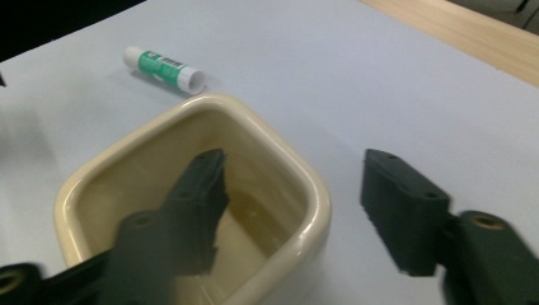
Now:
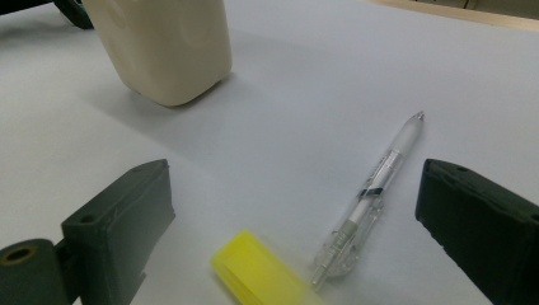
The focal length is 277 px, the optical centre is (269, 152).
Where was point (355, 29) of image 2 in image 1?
[536, 190]
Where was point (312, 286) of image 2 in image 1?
out of view
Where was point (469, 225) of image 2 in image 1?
on the gripper
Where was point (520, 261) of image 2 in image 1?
on the gripper
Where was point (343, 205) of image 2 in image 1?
out of view
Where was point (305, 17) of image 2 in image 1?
[445, 125]
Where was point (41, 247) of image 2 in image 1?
on the gripper
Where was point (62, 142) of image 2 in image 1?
out of view
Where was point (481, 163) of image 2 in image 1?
out of view
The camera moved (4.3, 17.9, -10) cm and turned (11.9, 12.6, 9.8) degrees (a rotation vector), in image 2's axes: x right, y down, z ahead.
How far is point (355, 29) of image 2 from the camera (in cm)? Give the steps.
Same point in image 1: (536, 190)
Lens distortion: small
Corrected for the turn = (536, 190) rotated by (-11.9, -12.6, -9.8) degrees = (450, 204)
Disparity in y = 204 - 29 = 175 px
Pixels from centre = 204 - 152 = 52 px
Depth = (focal length × move down - pixels from centre × move ahead) / disparity = (277 × 17.9 - 52 × (-10)) / 175 = (4958.3 - (-520)) / 175 = 5478.3 / 175 = 31.3 cm
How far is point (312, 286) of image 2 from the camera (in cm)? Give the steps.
Same point in image 1: out of view, so can't triangulate
Depth by eye ≈ 12.5 cm
